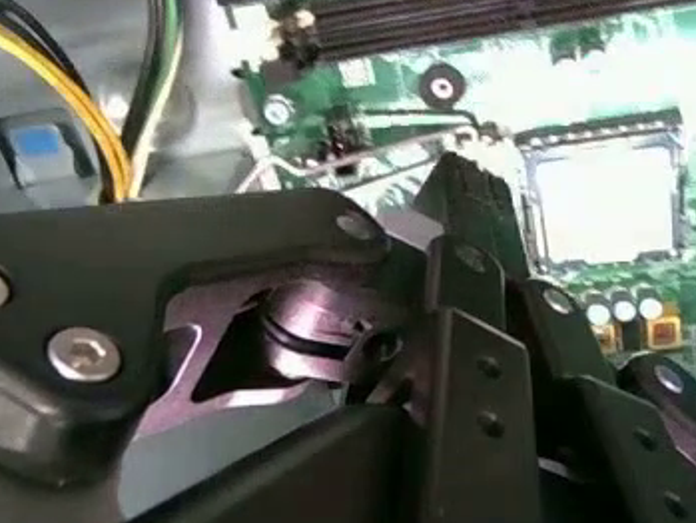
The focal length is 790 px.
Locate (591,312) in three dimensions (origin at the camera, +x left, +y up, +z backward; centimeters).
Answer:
(-6.9, -1.4, -22.1)

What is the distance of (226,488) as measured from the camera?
2.81 inches

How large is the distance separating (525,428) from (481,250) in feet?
0.150

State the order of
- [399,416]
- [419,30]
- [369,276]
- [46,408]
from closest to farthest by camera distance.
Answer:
[46,408], [399,416], [369,276], [419,30]

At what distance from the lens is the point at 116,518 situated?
73 mm

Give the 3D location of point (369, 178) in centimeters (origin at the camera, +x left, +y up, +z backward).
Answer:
(-0.6, 2.3, -21.8)

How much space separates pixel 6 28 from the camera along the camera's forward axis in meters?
0.163

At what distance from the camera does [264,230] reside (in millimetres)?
104

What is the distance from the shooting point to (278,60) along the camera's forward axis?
18.2 centimetres

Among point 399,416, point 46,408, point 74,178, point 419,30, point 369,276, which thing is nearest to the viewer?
point 46,408

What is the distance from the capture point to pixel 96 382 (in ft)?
0.234

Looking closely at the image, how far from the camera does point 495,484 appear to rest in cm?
7.4

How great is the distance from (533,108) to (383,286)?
102 mm

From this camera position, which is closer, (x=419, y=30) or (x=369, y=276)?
(x=369, y=276)

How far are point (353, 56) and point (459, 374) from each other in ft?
0.405

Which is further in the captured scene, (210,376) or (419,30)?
(419,30)

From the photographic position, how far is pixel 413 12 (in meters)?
0.186

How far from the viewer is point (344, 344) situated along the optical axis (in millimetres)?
115

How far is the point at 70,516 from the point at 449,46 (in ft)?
0.499

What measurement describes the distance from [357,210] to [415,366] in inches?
1.32

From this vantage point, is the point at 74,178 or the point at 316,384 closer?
the point at 316,384

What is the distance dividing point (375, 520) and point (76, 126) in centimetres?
19.0

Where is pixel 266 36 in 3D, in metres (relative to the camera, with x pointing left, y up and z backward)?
(0.018, 0.051, -0.181)
